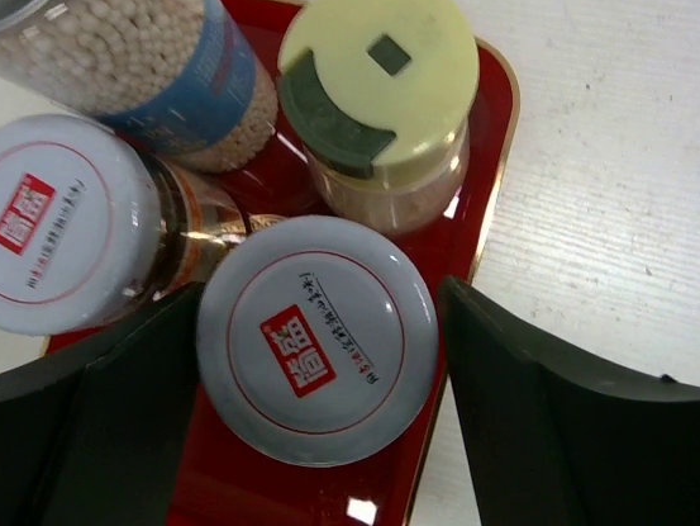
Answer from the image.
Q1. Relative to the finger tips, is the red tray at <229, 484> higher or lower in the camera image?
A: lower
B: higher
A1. A

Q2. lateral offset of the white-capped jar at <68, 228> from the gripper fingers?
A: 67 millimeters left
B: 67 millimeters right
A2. A

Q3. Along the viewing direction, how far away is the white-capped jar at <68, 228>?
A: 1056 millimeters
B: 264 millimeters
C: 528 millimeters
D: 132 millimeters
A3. D

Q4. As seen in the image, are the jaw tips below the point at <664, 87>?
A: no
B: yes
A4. B

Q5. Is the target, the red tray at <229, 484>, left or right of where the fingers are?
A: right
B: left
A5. B

